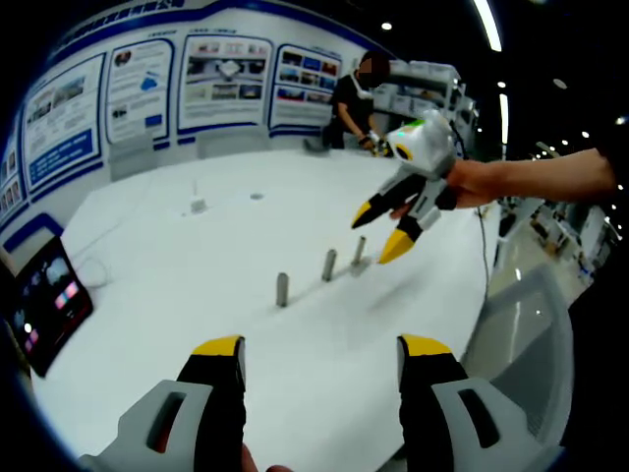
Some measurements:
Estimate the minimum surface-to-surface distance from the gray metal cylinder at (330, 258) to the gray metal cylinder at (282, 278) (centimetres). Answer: 8
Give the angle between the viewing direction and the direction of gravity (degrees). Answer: 57
